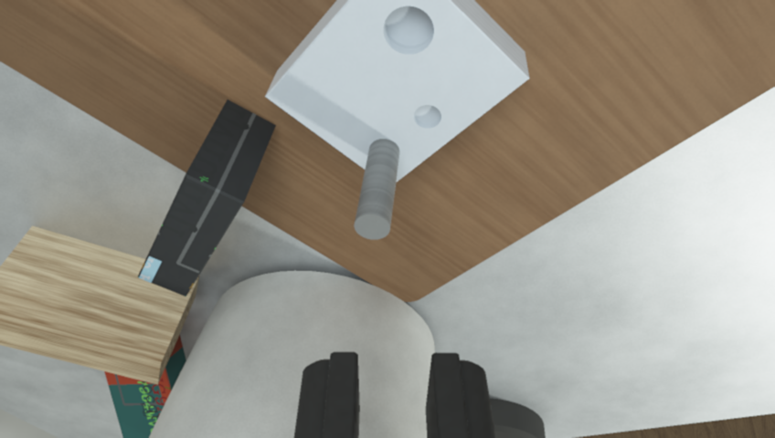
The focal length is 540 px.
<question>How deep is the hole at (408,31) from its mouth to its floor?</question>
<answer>0.7 cm</answer>
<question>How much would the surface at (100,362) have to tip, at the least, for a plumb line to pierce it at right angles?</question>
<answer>0 deg</answer>
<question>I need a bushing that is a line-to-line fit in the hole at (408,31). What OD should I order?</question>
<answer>1.7 cm</answer>
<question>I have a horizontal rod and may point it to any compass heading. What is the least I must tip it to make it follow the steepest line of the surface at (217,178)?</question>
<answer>90 deg</answer>
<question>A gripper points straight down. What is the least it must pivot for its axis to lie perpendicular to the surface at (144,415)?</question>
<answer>31 deg</answer>
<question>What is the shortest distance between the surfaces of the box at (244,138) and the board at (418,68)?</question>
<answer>2.2 cm</answer>
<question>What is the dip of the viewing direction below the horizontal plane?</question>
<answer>45 deg</answer>
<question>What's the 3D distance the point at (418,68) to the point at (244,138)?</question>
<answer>7.7 cm</answer>
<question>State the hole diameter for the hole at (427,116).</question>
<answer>1.0 cm</answer>
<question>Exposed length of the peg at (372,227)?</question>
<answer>4.2 cm</answer>
